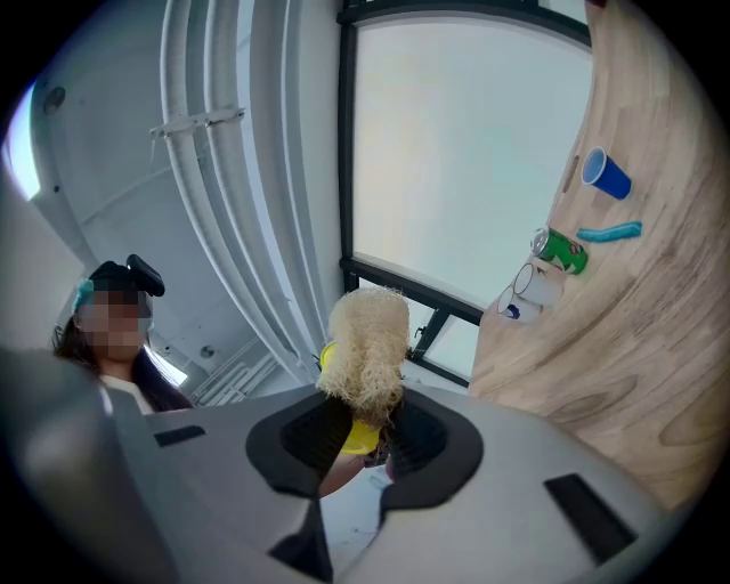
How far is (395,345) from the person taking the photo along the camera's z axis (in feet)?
0.332

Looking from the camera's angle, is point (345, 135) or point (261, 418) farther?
point (345, 135)

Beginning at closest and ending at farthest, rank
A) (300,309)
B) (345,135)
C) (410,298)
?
(345,135)
(410,298)
(300,309)

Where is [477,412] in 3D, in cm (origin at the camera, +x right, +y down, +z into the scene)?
(4.9, 5.2, 6.1)

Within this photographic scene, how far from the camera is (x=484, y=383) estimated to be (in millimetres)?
443

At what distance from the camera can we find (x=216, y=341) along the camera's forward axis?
1.911m

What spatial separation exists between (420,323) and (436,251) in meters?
0.693

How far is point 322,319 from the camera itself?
167.0 cm

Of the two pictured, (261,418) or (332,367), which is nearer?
(261,418)

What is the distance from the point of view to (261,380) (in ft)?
7.528

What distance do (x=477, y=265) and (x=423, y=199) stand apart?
0.489 metres

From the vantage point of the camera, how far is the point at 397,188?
0.877 meters

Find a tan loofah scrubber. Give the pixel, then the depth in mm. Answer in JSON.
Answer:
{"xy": [366, 341], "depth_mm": 101}

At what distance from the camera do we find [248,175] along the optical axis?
664 millimetres

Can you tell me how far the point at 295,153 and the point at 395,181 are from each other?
0.545 meters

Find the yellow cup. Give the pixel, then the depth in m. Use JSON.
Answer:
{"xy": [361, 434], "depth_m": 0.100}

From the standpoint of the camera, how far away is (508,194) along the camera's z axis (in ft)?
1.978

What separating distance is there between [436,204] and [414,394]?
3.219 feet

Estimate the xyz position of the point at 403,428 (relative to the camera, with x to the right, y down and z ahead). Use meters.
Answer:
(0.020, 0.074, 0.081)
